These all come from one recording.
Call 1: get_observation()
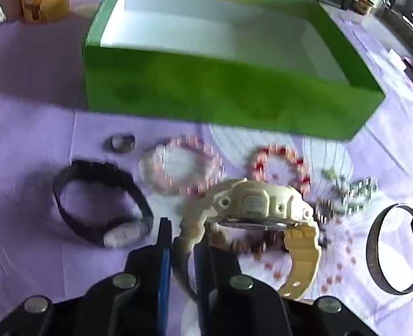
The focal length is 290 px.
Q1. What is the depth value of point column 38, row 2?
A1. around 27.2 centimeters

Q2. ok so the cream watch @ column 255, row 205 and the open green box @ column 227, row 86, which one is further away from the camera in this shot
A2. the open green box

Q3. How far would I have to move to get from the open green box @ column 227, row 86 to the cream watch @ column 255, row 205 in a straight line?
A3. around 14.1 centimeters

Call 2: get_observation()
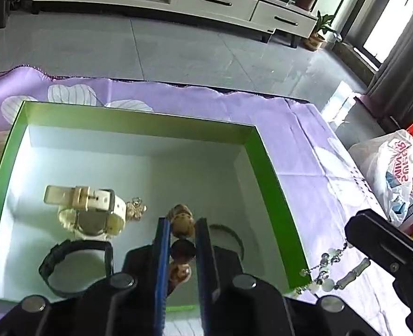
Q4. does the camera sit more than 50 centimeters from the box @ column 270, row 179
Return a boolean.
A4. false

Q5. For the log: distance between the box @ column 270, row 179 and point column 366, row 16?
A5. around 302.5 centimeters

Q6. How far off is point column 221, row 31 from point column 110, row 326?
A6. around 209.8 centimeters

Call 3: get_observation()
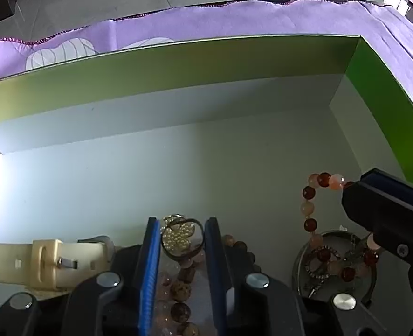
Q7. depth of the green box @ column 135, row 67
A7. around 15.0 centimeters

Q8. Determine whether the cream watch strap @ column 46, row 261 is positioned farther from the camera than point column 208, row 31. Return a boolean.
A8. false

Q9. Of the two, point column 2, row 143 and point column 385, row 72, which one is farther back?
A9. point column 2, row 143

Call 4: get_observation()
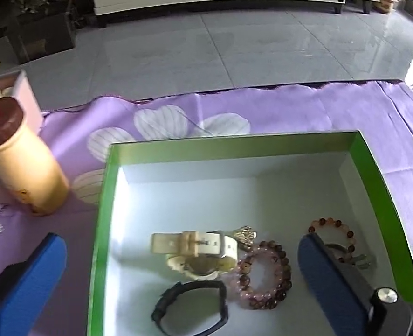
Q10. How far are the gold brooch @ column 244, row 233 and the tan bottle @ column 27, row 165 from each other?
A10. around 23.6 centimeters

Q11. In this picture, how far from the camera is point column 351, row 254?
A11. around 27.8 centimeters

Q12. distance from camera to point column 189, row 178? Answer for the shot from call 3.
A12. around 18.5 centimeters

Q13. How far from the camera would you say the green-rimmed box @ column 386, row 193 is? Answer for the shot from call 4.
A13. around 24.6 centimeters

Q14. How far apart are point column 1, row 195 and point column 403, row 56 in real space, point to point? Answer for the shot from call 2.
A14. around 247.7 centimeters

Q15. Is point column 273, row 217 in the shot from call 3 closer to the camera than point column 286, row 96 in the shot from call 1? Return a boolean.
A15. true

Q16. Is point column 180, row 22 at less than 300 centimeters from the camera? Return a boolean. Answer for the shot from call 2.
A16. true

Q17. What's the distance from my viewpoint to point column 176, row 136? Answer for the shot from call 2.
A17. around 34.0 centimeters

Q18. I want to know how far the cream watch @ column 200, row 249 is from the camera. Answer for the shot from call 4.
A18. around 23.2 centimeters

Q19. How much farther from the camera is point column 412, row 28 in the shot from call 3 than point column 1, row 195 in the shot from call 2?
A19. 12.0 centimeters

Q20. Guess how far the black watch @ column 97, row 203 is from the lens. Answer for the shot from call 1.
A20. around 19.4 centimeters

